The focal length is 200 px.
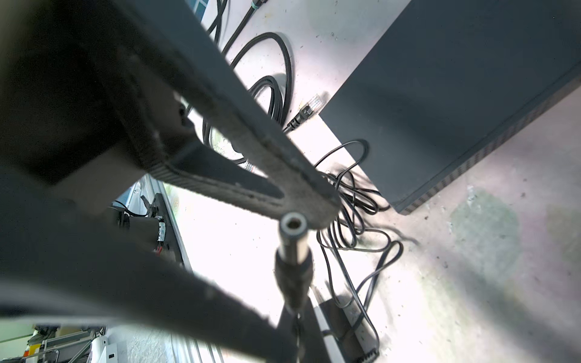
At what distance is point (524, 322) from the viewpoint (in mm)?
105

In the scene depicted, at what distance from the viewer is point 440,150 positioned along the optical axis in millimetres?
118

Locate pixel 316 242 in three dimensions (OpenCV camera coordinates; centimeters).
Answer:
(2.0, 4.5, 19.0)

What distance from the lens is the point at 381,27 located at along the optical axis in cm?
18.1

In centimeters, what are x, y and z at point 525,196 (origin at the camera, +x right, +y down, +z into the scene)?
(12.6, 0.3, 11.1)

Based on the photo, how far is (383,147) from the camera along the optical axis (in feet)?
0.46

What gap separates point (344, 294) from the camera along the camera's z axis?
0.17m

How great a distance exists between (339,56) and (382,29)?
0.139ft

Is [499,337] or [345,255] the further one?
[345,255]

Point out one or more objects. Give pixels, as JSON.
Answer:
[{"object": "plug", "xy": [293, 251]}]

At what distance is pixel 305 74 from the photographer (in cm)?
23.3

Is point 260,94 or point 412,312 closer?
point 412,312

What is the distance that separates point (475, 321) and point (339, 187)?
11.6 cm

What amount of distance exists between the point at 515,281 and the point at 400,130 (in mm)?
99

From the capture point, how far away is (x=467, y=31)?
0.390 ft

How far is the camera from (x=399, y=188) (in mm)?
129

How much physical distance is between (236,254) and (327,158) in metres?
0.17

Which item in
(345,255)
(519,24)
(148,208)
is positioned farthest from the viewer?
(148,208)
